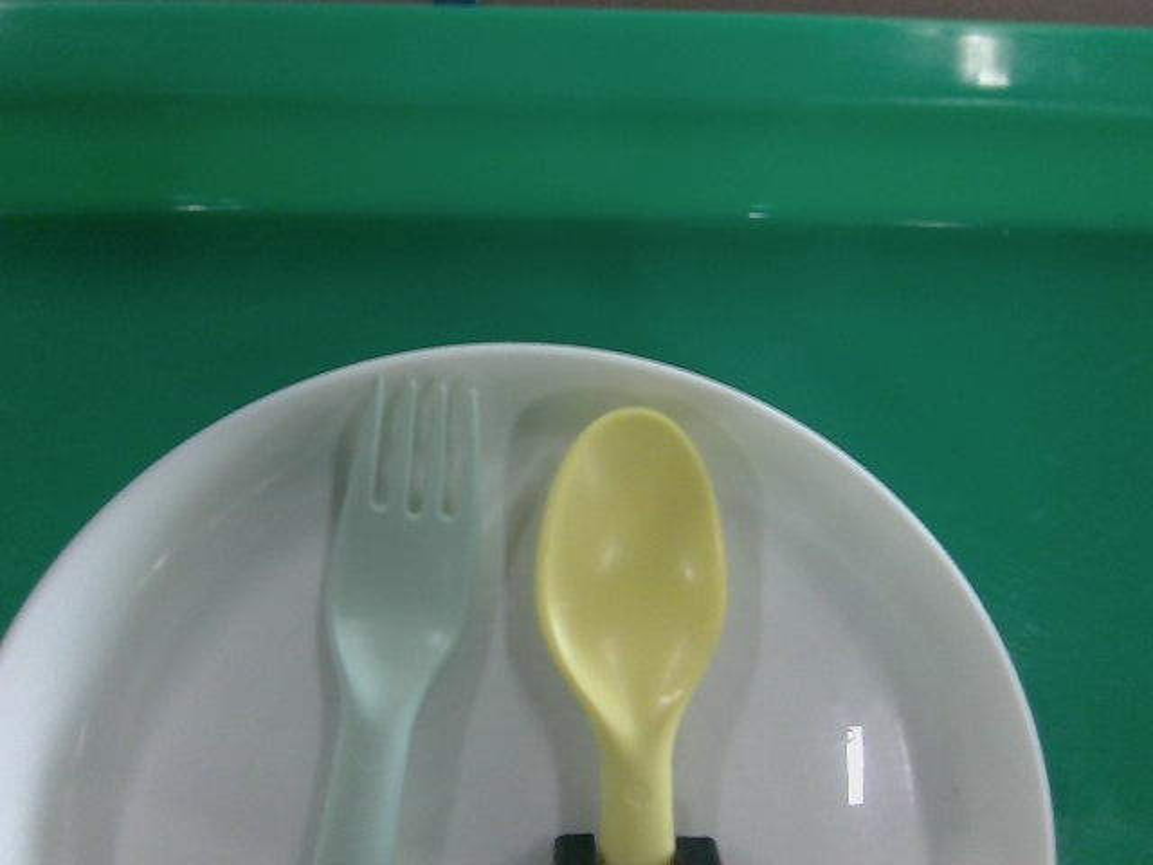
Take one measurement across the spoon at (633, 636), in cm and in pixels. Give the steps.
Physical span ~ 3.1 cm
Endpoints: (544, 636), (719, 636)
Span in pixels = 719 - 544 = 175 px
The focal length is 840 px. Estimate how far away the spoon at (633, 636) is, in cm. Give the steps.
Depth = focal length * physical span / span in pixels = 840 * 3.1 / 175 = 14.9 cm
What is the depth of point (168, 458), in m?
0.14
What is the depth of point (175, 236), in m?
0.15
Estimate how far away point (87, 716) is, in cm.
14.4
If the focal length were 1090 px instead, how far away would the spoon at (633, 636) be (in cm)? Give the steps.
Depth = focal length * physical span / span in pixels = 1090 * 3.1 / 175 = 19.3 cm
